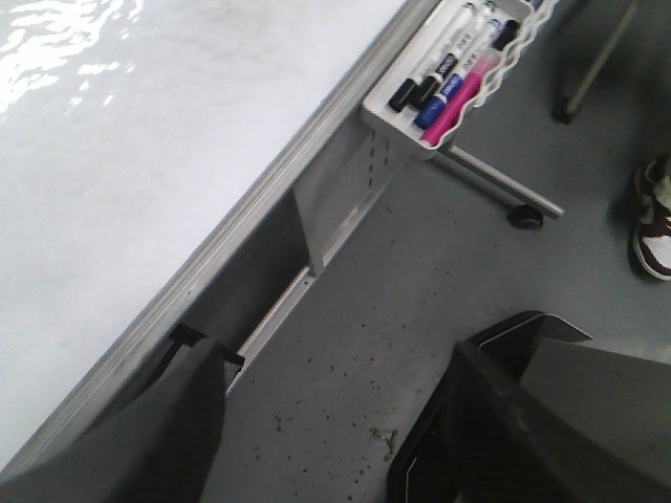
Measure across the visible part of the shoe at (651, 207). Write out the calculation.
Real size ≈ 24.2 cm
Edge pixels: (651, 162), (651, 275)
Apparent size = 275 - 162 = 113 px
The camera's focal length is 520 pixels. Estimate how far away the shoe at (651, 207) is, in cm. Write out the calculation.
Distance from the camera = focal length × real size / apparent size = 520 × 24.2 / 113 = 111.4 cm
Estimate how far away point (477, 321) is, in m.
1.09
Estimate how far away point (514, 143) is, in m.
1.22
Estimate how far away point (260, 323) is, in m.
0.65
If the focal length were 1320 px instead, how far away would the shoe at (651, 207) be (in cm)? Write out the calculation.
Distance from the camera = focal length × real size / apparent size = 1320 × 24.2 / 113 = 282.7 cm
